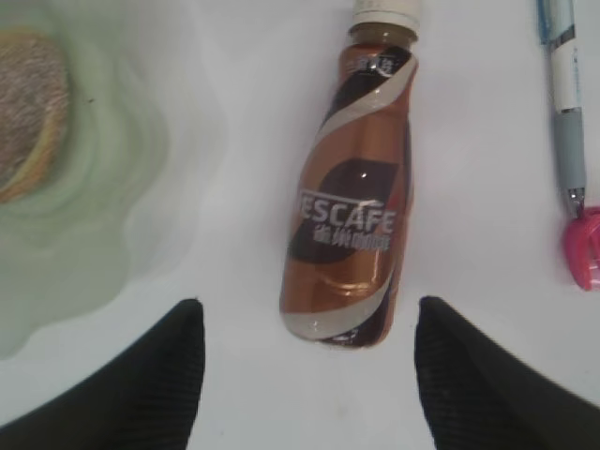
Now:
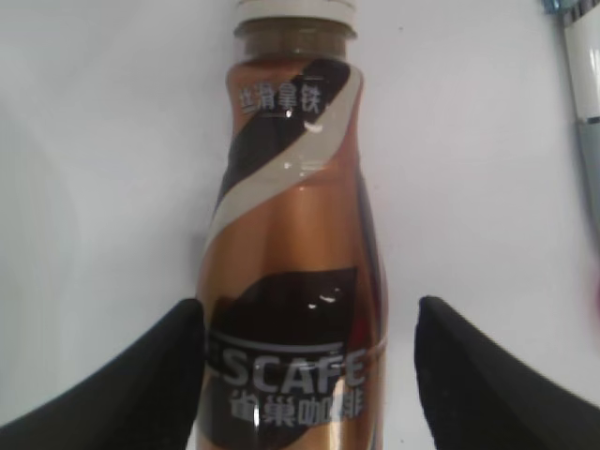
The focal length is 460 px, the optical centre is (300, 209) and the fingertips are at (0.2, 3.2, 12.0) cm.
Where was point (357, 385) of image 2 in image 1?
[388, 233]
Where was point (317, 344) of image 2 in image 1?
[368, 200]
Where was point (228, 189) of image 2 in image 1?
[329, 116]
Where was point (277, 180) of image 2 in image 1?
[360, 110]
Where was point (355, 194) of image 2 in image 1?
[403, 126]
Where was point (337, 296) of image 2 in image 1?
[384, 176]
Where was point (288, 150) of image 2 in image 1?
[369, 94]
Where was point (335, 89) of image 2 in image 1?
[401, 63]
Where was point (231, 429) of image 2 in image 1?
[311, 249]
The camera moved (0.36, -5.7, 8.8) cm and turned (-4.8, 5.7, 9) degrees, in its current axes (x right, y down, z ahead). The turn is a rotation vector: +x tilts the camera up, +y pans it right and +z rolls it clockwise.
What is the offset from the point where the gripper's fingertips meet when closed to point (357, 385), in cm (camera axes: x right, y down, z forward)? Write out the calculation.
Match in image 1: (388, 233)
Lens distortion: small
Without the rotation = (388, 233) rotated by (4.8, -5.7, -9) degrees = (341, 184)
Disparity in y = 184 − 385 = -201 px
Pixels from centre = 184 − 209 = -25 px
Depth = (focal length × move down − pixels from centre × move ahead) ÷ disparity = (460 × (-5.7) − (-25) × 8.8) ÷ (-201) = (-2622 − (-220)) ÷ (-201) = -2402 ÷ (-201) = 12.0 cm
Right of the camera = (x − centre x) × depth ÷ focal length = (357 − 300) × 12.0 ÷ 460 = 1.5 cm
Down from the camera = (y − centre y) × depth ÷ focal length = (385 − 209) × 12.0 ÷ 460 = 4.6 cm
From the fingertips = (right, down, depth) − fingertips = (1.5, 4.6, 12.0) − (0.2, 3.2, 12.0) = (1.3, 1.4, 0.0) cm
Is that point where the fingertips would close? maybe
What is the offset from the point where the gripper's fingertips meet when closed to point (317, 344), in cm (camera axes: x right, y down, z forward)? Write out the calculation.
Match in image 1: (368, 200)
Lens distortion: small
Without the rotation = (368, 200) rotated by (4.8, -5.7, -9) degrees = (317, 155)
Disparity in y = 155 − 344 = -189 px
Pixels from centre = 155 − 209 = -54 px
Depth = (focal length × move down − pixels from centre × move ahead) ÷ disparity = (460 × (-5.7) − (-54) × 8.8) ÷ (-189) = (-2622 − (-475.2)) ÷ (-189) = -2146.8 ÷ (-189) = 11.4 cm
Right of the camera = (x − centre x) × depth ÷ focal length = (317 − 300) × 11.4 ÷ 460 = 0.4 cm
Down from the camera = (y − centre y) × depth ÷ focal length = (344 − 209) × 11.4 ÷ 460 = 3.3 cm
From the fingertips = (right, down, depth) − fingertips = (0.4, 3.3, 11.4) − (0.2, 3.2, 12.0) = (0.2, 0.1, -0.6) cm
Is that point where the fingertips would close? yes
